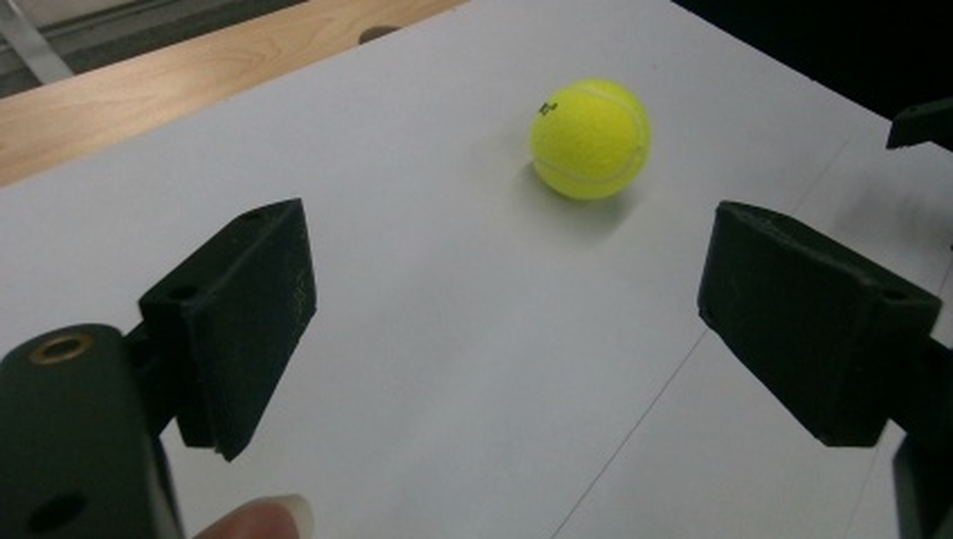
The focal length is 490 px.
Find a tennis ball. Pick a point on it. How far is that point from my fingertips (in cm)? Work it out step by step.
Where the fingertips would meet: at (497, 248), depth ~ 10.8 cm
Tennis ball: at (590, 135), depth ~ 25.0 cm
Forward = object depth - fingertip depth = 25.0 - 10.8 = 14.2 cm
Right of the fingertips ~ 5.4 cm
Down from the fingertips ~ -6.4 cm
Distance = sqrt(forward**2 + right**2 + down**2) = sqrt(14.2**2 + 5.4**2 + (-6.4)**2) = 16.5 cm
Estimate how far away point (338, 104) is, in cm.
31.4
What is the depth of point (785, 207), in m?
0.325
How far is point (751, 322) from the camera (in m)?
0.088
